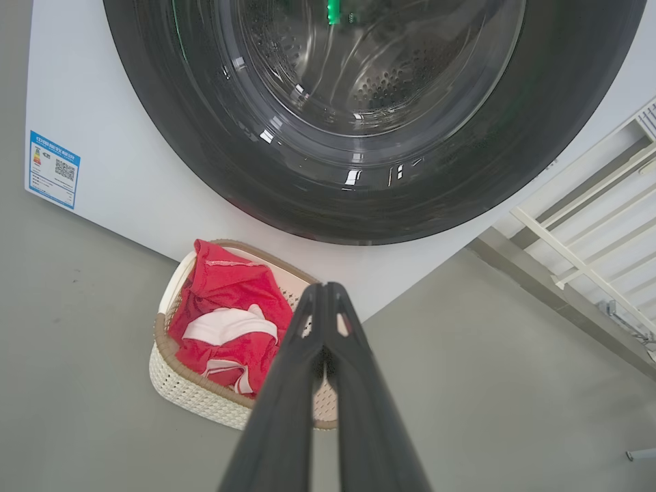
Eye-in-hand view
Q1. The surface at (92, 60) closer than 20 cm to the lens? True or false?
A1. false

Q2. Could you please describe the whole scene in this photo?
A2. A white front-loading washing machine with a large dark round door stands on a plain grey floor. In front of it is a pale woven-look basket holding red and white fabric, with a white railing off to the right. Dark gripper fingers reach in from the bottom of the view.

Q3. Quick sanity check: the surface at (279, 125) more than 90 cm out from the camera? True or false?
A3. false

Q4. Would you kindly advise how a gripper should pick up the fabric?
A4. Pinch a raised fold gently, then lift slowly.

Q5. Compute the norm of the vector from the surface at (177, 104) to the surface at (45, 169). Use a full sentence.
A5. The segment joining the surface at (177, 104) and the surface at (45, 169) has a length of 27.7 cm.

Q6. Estimate how far from the lens the basket at pixel (187, 395) is. Use a full sentence.
A6. From the look of it, the basket at pixel (187, 395) is 39.9 cm from the camera.

